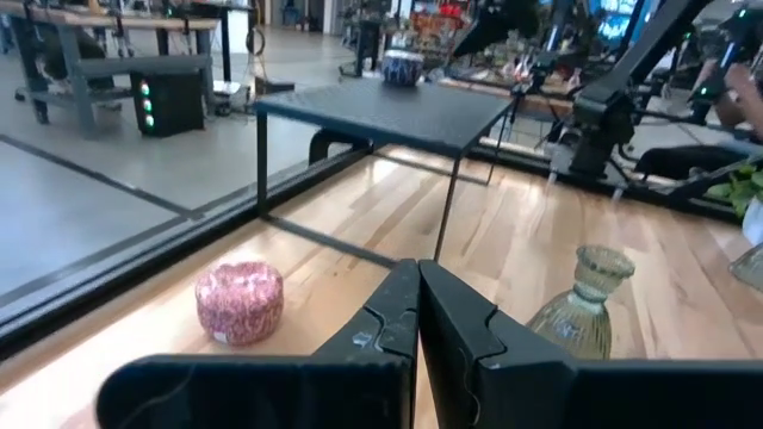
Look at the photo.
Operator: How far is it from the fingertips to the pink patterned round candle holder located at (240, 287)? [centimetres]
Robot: 21.2
